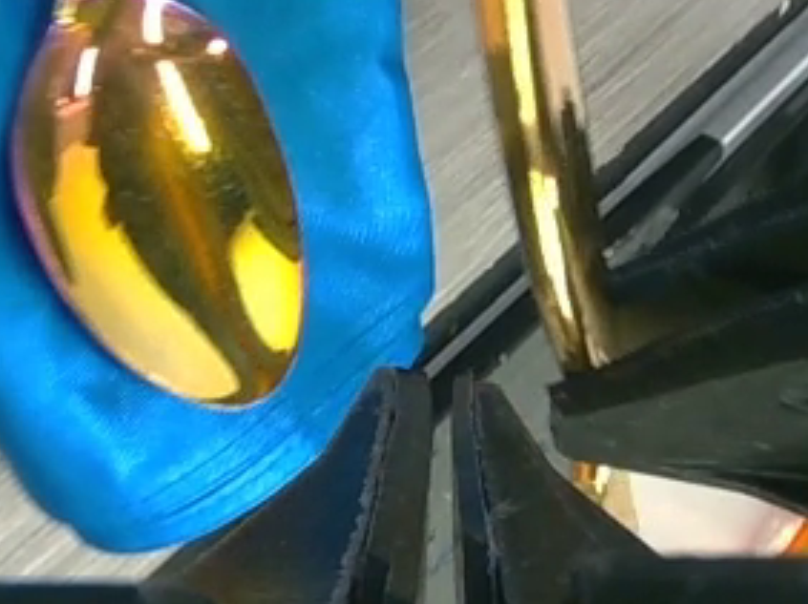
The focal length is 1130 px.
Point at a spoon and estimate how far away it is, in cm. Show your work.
Location: (150, 170)
Opposite edges: (15, 185), (244, 71)
Span in pixels = √((244 - 15)² + (185 - 71)²) = 256 px
Actual span ≈ 3.6 cm
Distance from the camera = focal length × actual span / span in pixels = 1130 × 3.6 / 256 = 15.9 cm
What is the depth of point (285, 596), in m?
0.076
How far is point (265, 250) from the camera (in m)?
0.168
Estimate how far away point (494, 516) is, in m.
0.094
